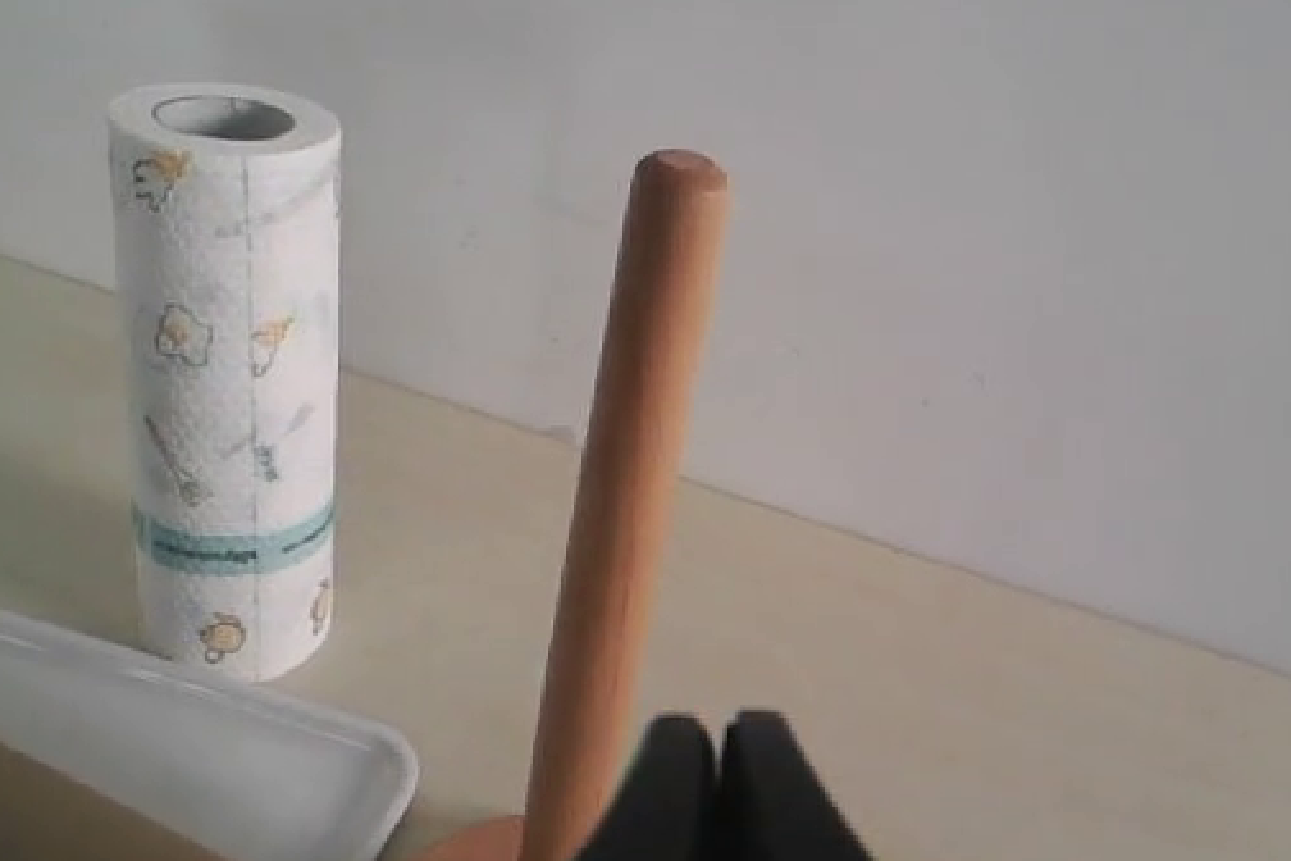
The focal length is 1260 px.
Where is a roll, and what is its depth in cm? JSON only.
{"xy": [226, 172], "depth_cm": 45.2}
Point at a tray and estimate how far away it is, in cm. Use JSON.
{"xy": [293, 787], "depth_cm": 52.1}
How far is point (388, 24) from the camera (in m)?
0.69
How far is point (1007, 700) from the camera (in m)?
0.66
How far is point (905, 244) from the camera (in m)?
0.66
